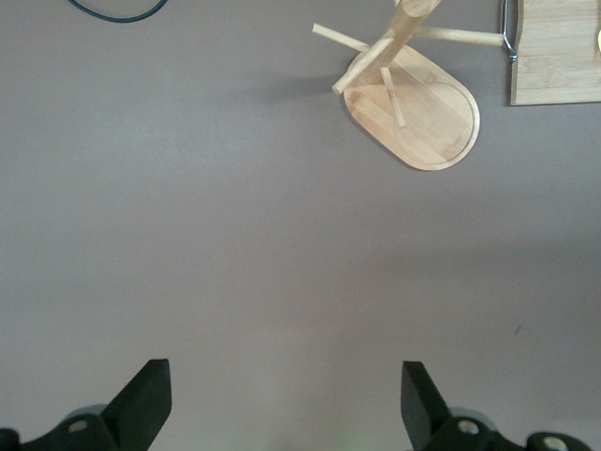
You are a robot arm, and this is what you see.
How far from the camera would you say the rack at <417, 109> is? 58.1 cm
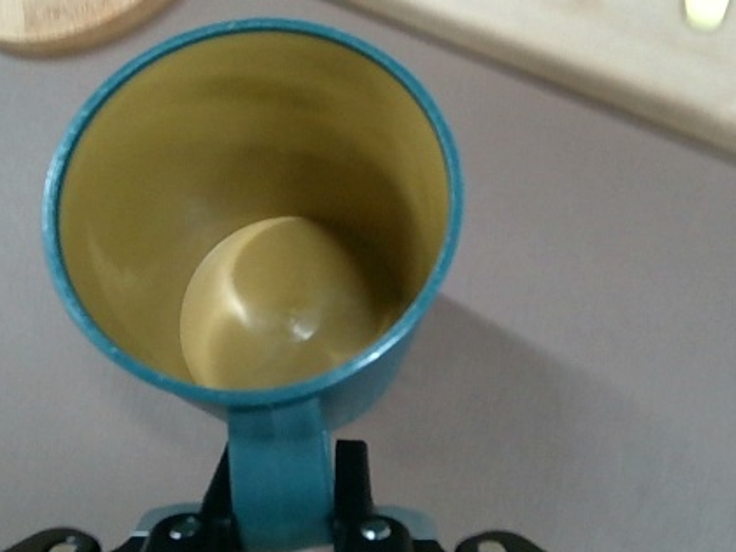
How far from the camera would you say the point at <534, 385> is? 21.6 cm
